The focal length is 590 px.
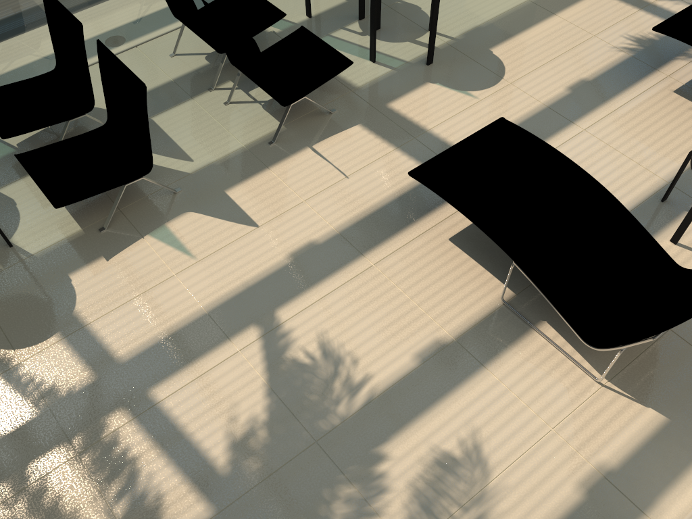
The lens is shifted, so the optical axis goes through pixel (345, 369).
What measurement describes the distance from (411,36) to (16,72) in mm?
3549

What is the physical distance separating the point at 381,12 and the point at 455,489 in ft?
16.0

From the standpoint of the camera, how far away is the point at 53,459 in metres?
3.44

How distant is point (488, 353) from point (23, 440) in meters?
2.89

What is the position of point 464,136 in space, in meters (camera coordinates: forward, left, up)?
(4.84, -0.97, 1.91)

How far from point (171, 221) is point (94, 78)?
2.04 metres

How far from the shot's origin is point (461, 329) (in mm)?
3860

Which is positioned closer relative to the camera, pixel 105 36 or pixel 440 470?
pixel 440 470

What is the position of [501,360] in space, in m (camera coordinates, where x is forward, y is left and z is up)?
(3.73, -0.98, 0.05)

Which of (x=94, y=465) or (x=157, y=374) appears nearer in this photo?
(x=94, y=465)

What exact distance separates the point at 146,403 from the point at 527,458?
7.55ft

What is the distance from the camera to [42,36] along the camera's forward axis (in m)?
5.02

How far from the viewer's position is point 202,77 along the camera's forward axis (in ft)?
17.4

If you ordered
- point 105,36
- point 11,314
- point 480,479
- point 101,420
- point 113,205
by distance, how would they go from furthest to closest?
point 105,36 → point 113,205 → point 11,314 → point 101,420 → point 480,479

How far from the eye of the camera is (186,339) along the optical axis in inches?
152

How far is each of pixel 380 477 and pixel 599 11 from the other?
207 inches

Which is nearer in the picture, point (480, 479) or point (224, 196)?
point (480, 479)

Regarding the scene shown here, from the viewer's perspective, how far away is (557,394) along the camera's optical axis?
142 inches

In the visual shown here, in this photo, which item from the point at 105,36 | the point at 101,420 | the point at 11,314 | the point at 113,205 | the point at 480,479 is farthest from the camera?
the point at 105,36

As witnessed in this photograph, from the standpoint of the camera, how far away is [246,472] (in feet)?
11.1

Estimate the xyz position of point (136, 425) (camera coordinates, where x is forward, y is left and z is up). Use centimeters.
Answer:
(355, 126, -34)

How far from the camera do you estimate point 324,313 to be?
12.9ft

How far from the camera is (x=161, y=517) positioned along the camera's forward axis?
3256mm
